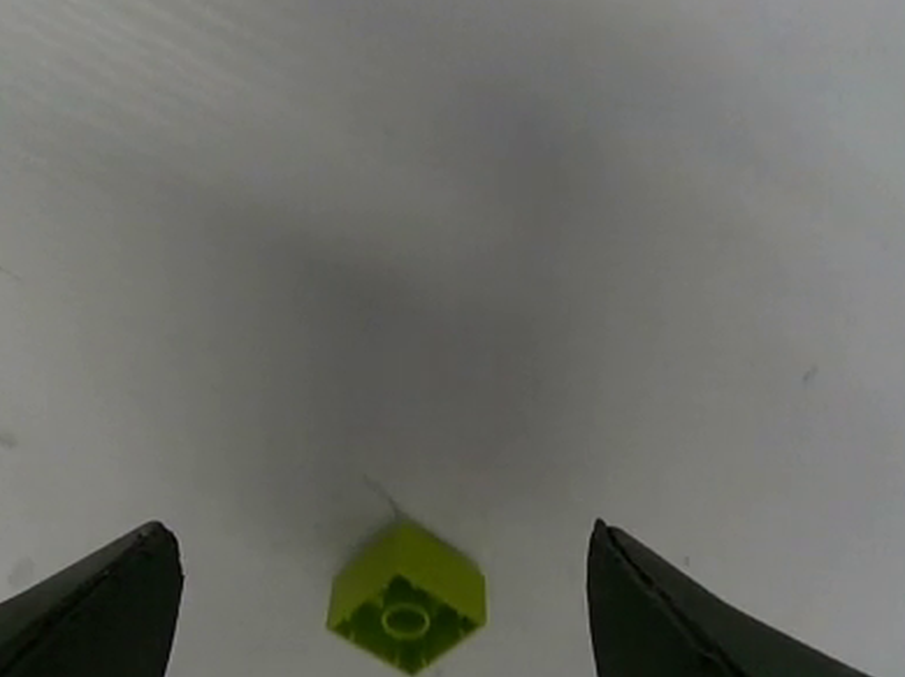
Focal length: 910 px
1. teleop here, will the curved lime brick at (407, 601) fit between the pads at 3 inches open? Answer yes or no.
Yes
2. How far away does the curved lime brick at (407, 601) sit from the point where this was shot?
Roughly 24.5 centimeters from the viewpoint.
